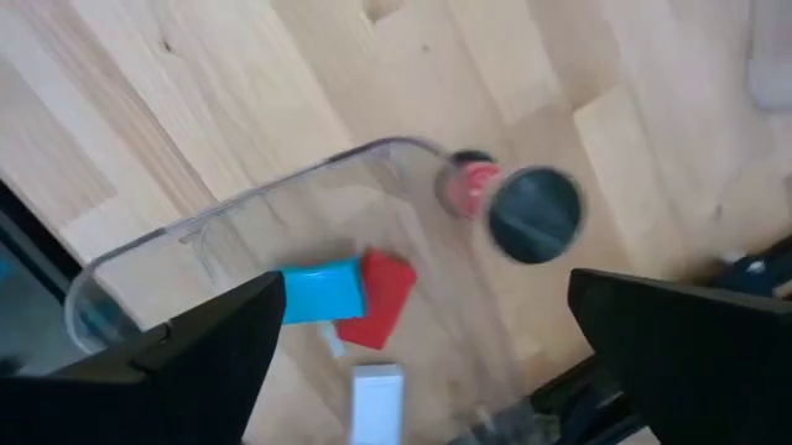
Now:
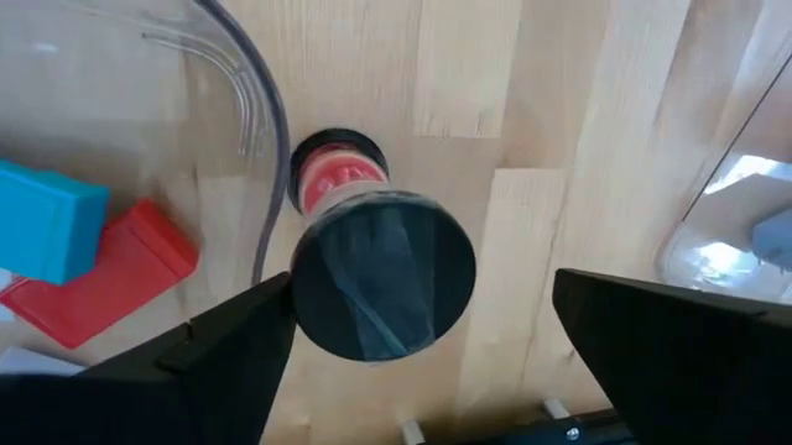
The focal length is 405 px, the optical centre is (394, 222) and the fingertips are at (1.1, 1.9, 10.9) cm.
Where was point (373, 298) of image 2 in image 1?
[536, 225]
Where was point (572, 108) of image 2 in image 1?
[602, 43]
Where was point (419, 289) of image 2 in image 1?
[556, 212]
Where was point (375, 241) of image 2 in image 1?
[520, 199]
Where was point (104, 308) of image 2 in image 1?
[387, 317]
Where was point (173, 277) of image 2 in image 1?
[413, 282]
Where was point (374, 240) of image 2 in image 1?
[519, 199]
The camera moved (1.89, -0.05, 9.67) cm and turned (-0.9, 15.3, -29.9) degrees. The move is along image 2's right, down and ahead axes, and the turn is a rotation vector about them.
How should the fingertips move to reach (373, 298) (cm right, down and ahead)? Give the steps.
In image 1: (536, 225)
Lens distortion: small
With the camera's turn undone = (536, 225) rotated by (0.9, -15.3, 29.9) degrees = (410, 259)
Disparity in y = 259 - 298 = -39 px
Pixels from centre = 259 - 222 = 37 px
Depth = (focal length × move down - pixels from centre × move ahead) / disparity = (405 × (-0.05) - 37 × 9.67) / (-39) = (-20.25 - 357.79) / (-39) = -378.04 / (-39) = 9.7 cm
Right of the camera = (x - centre x) × depth / focal length = (373 - 394) × 9.7 / 405 = -0.5 cm
Down from the camera = (y - centre y) × depth / focal length = (298 - 222) × 9.7 / 405 = 1.8 cm
Offset = (right, down, depth) - fingertips = (-0.5, 1.8, 9.7) - (1.1, 1.9, 10.9) = (-1.6, -0.1, -1.2) cm
Is that point where the fingertips would close? yes
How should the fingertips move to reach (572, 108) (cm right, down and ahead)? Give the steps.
In image 1: (602, 43)
Lens distortion: small
With the camera's turn undone = (602, 43) rotated by (0.9, -15.3, 29.9) degrees = (538, 145)
Disparity in y = 145 - 108 = 37 px
Pixels from centre = 145 - 222 = -77 px
Depth = (focal length × move down - pixels from centre × move ahead) / disparity = (405 × (-0.05) - (-77) × 9.67) / 37 = (-20.25 - (-744.59)) / 37 = 724.34 / 37 = 19.6 cm
Right of the camera = (x - centre x) × depth / focal length = (572 - 394) × 19.6 / 405 = 8.6 cm
Down from the camera = (y - centre y) × depth / focal length = (108 - 222) × 19.6 / 405 = -5.5 cm
Offset = (right, down, depth) - fingertips = (8.6, -5.5, 19.6) - (1.1, 1.9, 10.9) = (7.5, -7.4, 8.7) cm
Is that point where the fingertips would close? no
